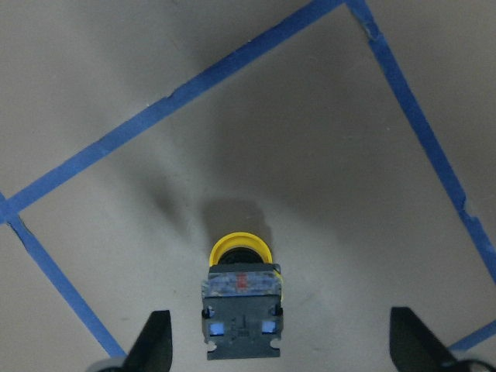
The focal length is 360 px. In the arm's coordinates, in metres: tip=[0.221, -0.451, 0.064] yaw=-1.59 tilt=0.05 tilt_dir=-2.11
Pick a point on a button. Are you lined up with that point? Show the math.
Button: pixel (240, 299)
Going straight down, the gripper lands at: (278, 316)
Error right in the image ≈ -0.017 m
Error up in the image ≈ 0.011 m
Image right, in the arm's axes = (cos(yaw), sin(yaw)) = (cos(-1.59), sin(-1.59)) = (-0.019, -1.000)
Image up, in the arm's axes = (-sin(yaw), cos(yaw)) = (1.000, -0.019)
Move = error right × image right + error up × image up = -0.017 × (-0.019, -1.000) + 0.011 × (1.000, -0.019) = (0.011, 0.017) m
New position = tip + move = (0.221, -0.451) + (0.011, 0.017) = (0.232, -0.434) m
Distance to move = √(0.011² + 0.017²) = 0.02025 m
Lined up (within 0.02 m)? 0.02025 ≥ 0.02, so no
